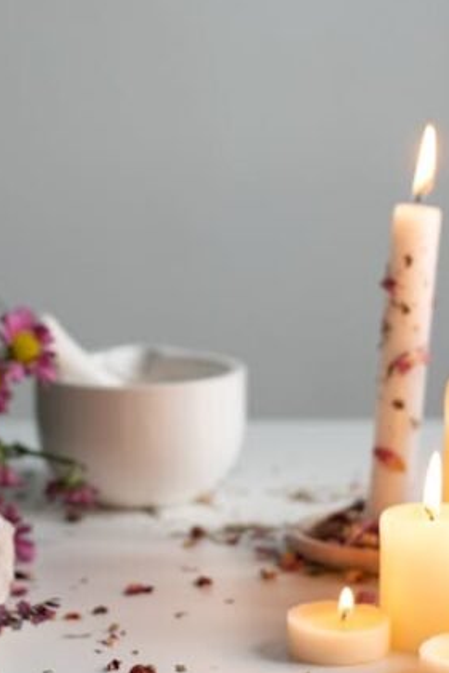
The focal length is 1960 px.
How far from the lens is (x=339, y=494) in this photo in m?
1.51

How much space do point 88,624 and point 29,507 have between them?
30cm

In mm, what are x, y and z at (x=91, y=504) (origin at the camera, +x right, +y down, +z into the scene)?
(-98, 124, 1454)

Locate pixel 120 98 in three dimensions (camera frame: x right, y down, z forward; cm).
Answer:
(-16, -37, 305)

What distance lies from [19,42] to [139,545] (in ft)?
5.89

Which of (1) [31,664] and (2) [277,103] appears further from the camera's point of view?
(2) [277,103]

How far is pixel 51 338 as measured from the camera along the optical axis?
4.50ft

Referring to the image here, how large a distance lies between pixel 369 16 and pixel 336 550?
1902 mm

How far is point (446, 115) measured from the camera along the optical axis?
10.2 feet

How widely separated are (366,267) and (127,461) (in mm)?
1747

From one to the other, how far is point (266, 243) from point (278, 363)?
0.64 feet

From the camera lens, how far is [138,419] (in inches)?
54.7

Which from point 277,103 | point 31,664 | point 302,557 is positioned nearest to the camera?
point 31,664

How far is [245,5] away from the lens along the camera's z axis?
3.05 meters

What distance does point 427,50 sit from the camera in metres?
3.08

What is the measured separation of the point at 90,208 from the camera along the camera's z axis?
10.0ft

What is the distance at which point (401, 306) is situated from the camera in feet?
4.17

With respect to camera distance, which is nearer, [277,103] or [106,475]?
[106,475]

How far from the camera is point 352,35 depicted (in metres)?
3.07

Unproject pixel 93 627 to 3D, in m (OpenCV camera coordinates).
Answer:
(-0.08, 0.17, 1.17)

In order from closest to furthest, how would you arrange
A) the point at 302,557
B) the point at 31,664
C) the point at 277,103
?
the point at 31,664
the point at 302,557
the point at 277,103

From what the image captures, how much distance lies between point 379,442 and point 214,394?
170mm

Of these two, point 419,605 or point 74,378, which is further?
point 74,378
